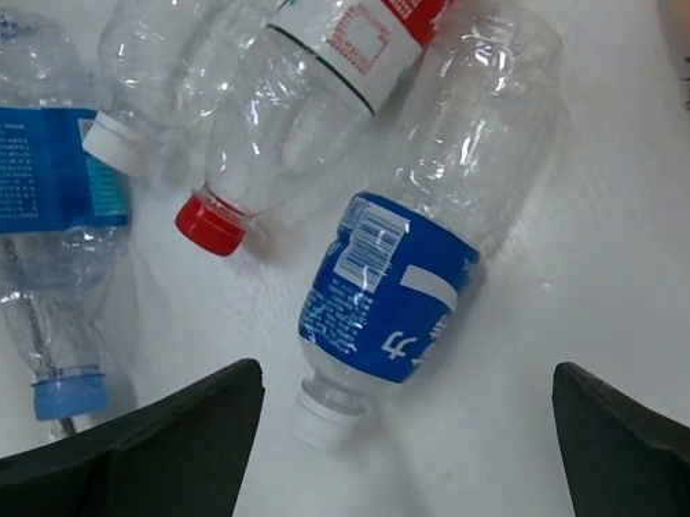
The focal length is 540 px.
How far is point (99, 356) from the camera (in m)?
0.308
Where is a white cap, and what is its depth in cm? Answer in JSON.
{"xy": [118, 146], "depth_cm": 26.4}
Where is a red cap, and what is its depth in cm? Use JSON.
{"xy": [210, 226], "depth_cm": 25.3}
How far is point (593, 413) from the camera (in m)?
0.114
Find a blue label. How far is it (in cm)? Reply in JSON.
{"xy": [393, 277], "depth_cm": 21.8}
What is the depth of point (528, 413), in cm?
26.9
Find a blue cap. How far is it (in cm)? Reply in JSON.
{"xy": [70, 396], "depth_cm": 27.4}
